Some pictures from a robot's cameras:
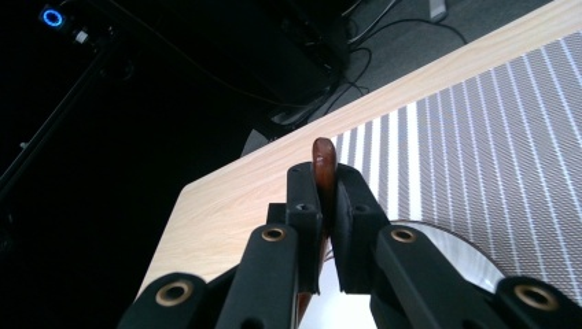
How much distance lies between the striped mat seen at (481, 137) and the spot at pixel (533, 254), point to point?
~10.6 cm
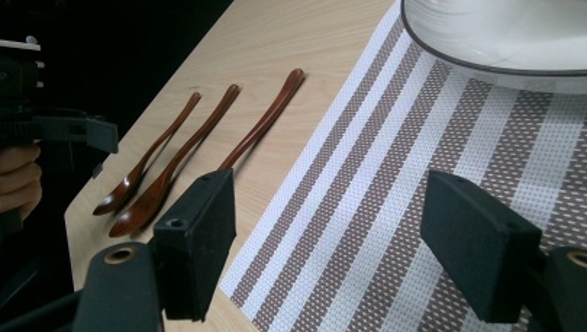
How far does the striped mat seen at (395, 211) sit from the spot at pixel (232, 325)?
~9.6 cm
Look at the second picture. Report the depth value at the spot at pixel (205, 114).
~35.7 cm
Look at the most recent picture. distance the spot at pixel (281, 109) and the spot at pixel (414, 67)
~10.3 cm
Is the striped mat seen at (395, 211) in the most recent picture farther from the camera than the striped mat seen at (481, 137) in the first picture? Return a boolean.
false
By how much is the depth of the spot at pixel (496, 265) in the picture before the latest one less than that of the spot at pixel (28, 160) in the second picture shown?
9.5 cm
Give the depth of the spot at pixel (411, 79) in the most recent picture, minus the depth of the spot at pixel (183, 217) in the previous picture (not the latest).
-51.0 cm
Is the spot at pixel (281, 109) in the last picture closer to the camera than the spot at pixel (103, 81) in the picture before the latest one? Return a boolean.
true
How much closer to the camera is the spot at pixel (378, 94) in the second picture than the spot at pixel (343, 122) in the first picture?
23.5 cm
